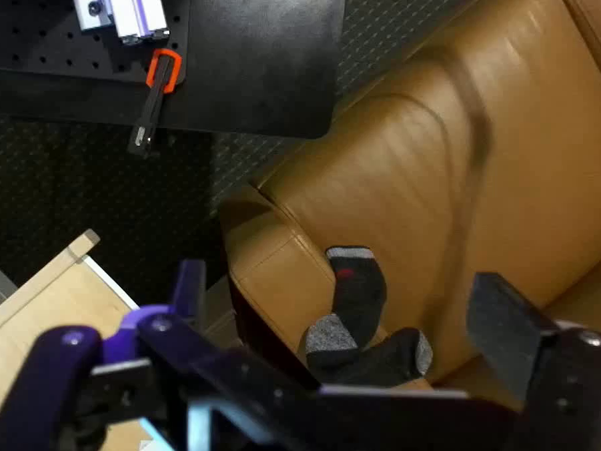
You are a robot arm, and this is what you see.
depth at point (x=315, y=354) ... 0.574 m.
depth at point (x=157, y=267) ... 1.234 m.
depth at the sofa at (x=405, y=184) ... 0.771 m.
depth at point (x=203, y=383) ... 0.089 m.
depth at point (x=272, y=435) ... 0.077 m.
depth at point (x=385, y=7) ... 1.226 m.
